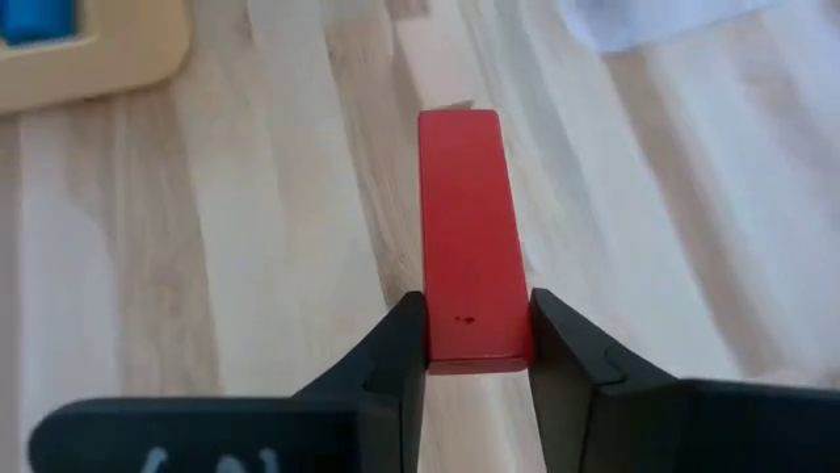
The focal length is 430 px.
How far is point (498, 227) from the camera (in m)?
0.11
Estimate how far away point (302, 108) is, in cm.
25.4
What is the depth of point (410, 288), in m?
0.23
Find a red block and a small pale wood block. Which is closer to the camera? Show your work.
Red block: pixel (477, 289), depth ~ 10.2 cm
Small pale wood block: pixel (433, 50), depth ~ 27.3 cm
Depths: 10.2 < 27.3
Closer to the camera: red block
